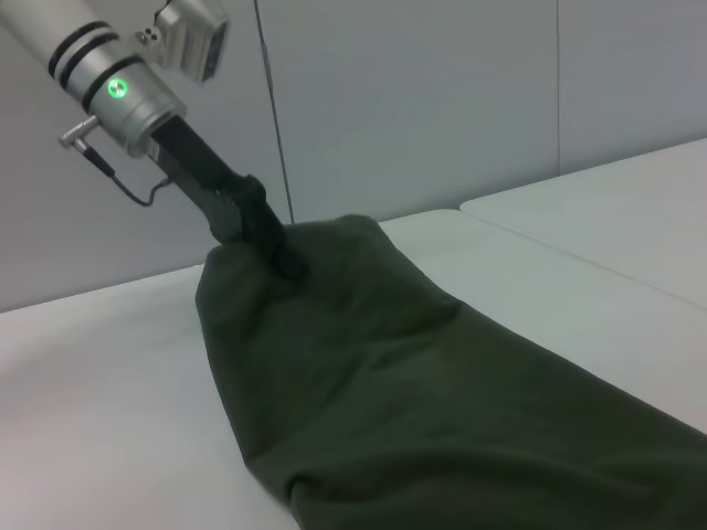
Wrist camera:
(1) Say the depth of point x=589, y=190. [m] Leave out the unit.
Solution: 0.83
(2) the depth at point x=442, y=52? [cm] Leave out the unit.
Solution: 80
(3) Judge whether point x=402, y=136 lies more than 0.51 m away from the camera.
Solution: yes
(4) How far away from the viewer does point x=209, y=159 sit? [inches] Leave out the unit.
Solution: 21
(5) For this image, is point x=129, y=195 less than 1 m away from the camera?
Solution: yes
